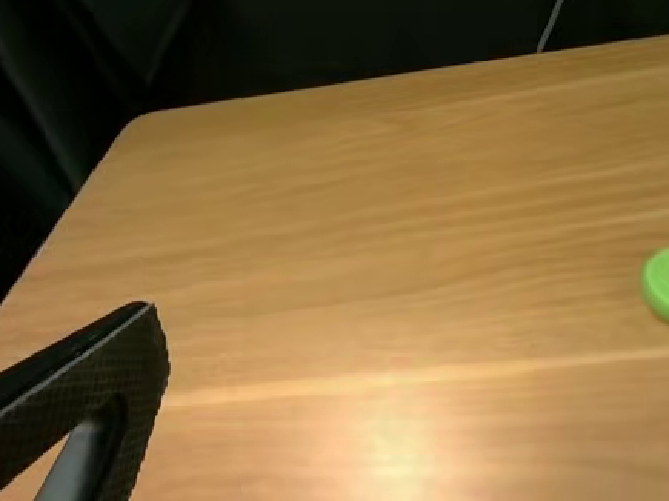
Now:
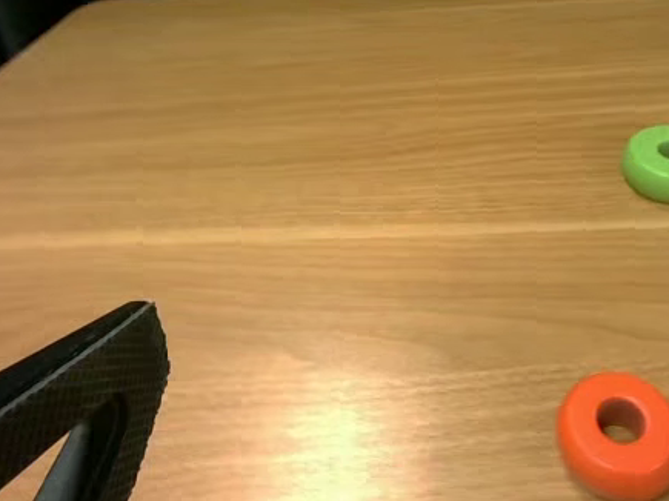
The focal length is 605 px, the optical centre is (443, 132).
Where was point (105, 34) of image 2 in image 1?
[155, 157]
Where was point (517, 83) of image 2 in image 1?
[538, 192]
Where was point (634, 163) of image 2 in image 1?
[650, 291]
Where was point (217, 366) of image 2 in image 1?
out of view
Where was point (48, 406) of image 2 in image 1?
on the gripper
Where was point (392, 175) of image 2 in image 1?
[435, 310]
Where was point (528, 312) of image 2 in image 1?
[566, 457]
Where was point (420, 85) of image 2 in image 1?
[449, 200]
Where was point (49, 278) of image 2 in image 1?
[155, 443]
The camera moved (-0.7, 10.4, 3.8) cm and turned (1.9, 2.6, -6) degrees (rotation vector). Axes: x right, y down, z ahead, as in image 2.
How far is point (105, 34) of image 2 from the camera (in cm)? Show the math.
Same point in image 1: (155, 157)
Lens distortion: small
With the camera's turn undone = (155, 157) rotated by (-1.9, -2.6, 6) degrees = (118, 145)
Disparity in y = 145 - 34 = 111 px
Pixels from centre = 145 - 132 = 13 px
Depth = (focal length * move down - pixels from centre * move ahead) / disparity = (605 * 10.4 - 13 * 3.8) / 111 = (6292 - 49.4) / 111 = 6242.6 / 111 = 56.2 cm
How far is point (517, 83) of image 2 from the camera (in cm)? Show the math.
Same point in image 1: (538, 192)
Lens distortion: small
With the camera's turn undone = (538, 192) rotated by (-1.9, -2.6, 6) degrees = (503, 220)
Disparity in y = 220 - 83 = 137 px
Pixels from centre = 220 - 132 = 88 px
Depth = (focal length * move down - pixels from centre * move ahead) / disparity = (605 * 10.4 - 88 * 3.8) / 137 = (6292 - 334.4) / 137 = 5957.6 / 137 = 43.5 cm
